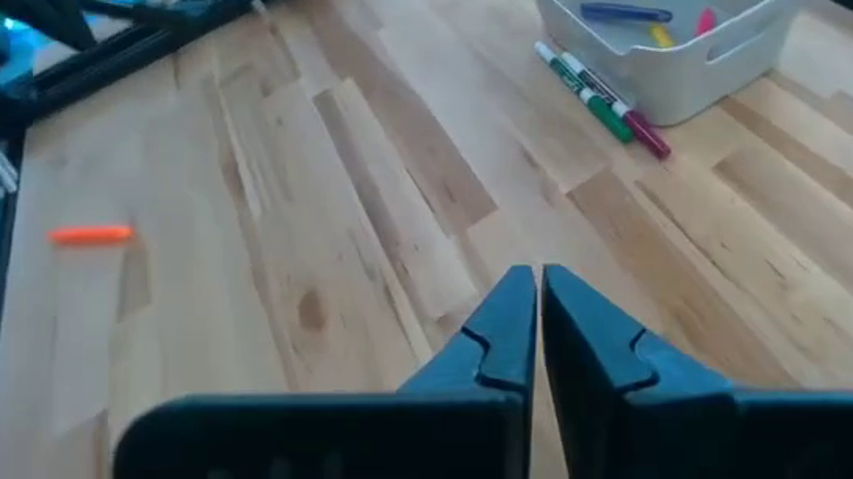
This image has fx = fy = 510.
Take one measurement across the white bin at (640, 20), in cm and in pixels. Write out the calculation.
Real span ≈ 18.6 cm
Edge pixels: (543, 20), (791, 20)
Apparent span = 791 - 543 = 248 px
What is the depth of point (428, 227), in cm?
37.8
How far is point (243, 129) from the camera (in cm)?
49.8
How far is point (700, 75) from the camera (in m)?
0.338
